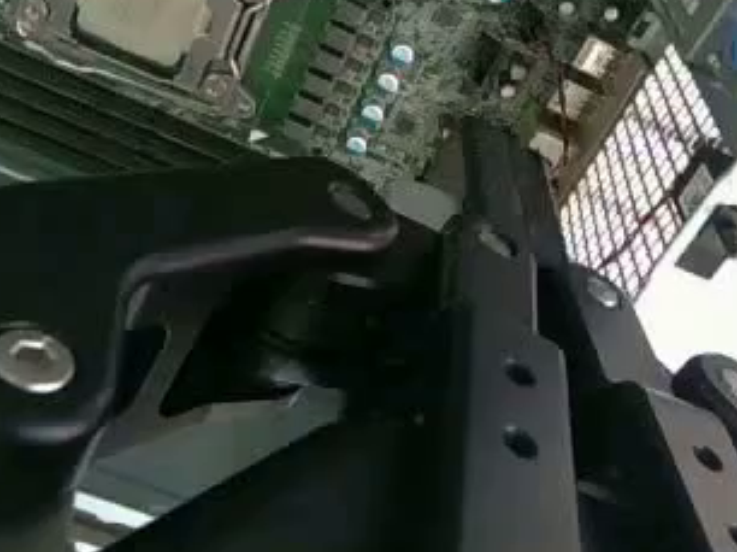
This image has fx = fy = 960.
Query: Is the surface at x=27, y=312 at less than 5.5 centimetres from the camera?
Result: no
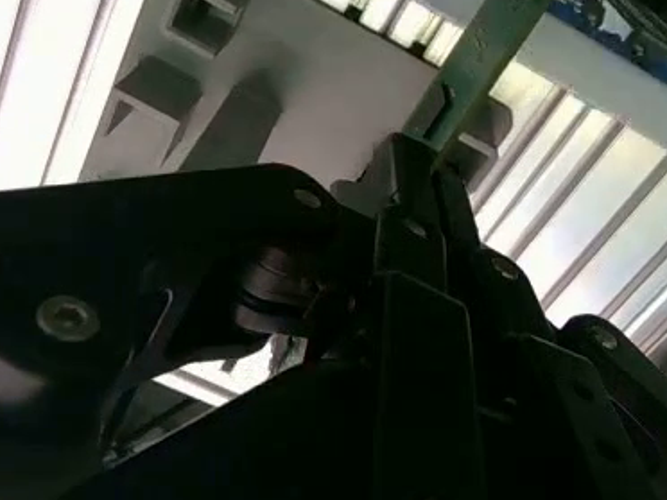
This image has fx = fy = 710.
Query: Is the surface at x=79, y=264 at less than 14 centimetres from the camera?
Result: yes
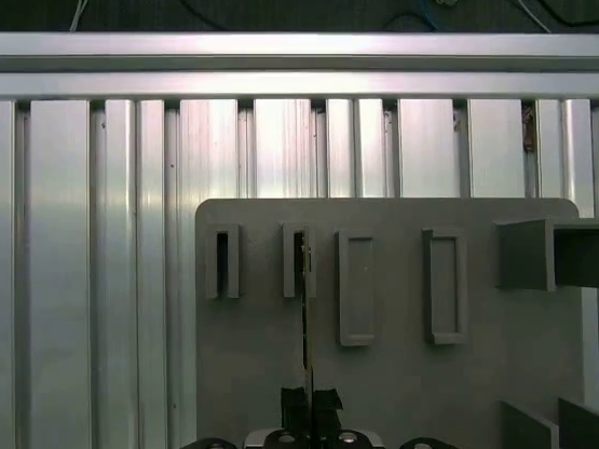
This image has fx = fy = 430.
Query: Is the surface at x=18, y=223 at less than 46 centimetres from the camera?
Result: yes
